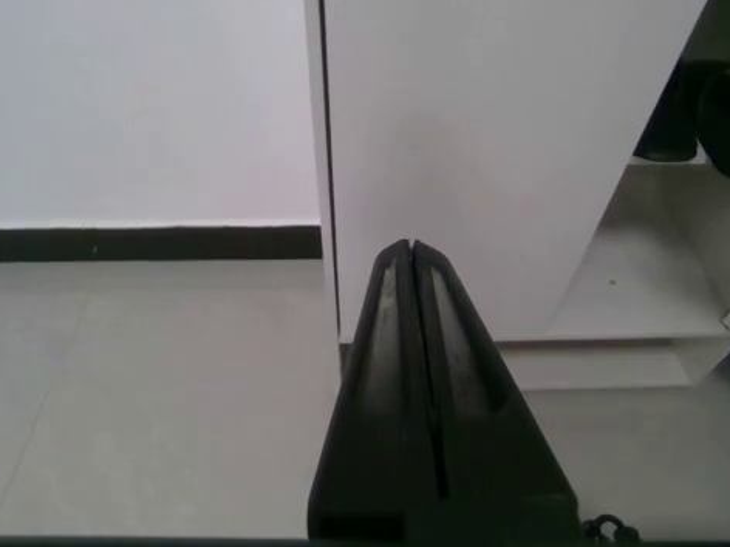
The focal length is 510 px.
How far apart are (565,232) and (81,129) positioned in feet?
1.644

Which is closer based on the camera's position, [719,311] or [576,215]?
[576,215]

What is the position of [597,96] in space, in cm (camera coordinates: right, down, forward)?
(14.0, -10.7, 30.5)

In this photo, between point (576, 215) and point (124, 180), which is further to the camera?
point (124, 180)

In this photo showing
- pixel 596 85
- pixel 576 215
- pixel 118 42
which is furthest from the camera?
pixel 118 42

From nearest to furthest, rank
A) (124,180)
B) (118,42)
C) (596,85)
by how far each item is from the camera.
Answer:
(596,85) → (118,42) → (124,180)

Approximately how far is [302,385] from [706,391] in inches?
19.33

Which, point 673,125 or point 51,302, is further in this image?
point 51,302

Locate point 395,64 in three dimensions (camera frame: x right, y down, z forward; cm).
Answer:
(1.6, -11.7, 28.3)

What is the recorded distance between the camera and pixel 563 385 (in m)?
0.598

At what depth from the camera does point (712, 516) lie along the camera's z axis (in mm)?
528

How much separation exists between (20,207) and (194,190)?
0.711ft

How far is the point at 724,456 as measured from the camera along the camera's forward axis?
565 mm

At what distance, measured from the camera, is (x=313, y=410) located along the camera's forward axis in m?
0.568

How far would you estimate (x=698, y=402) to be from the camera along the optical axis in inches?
23.74

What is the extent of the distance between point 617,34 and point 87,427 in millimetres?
604

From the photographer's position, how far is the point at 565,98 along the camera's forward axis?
0.305 meters

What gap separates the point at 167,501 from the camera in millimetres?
509

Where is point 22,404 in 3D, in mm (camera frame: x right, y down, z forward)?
(-388, 148, 567)

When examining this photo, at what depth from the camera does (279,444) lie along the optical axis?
21.47 inches

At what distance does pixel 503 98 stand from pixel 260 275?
0.439 meters

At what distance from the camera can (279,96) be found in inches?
20.64

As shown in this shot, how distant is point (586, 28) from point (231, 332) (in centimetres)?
49.5
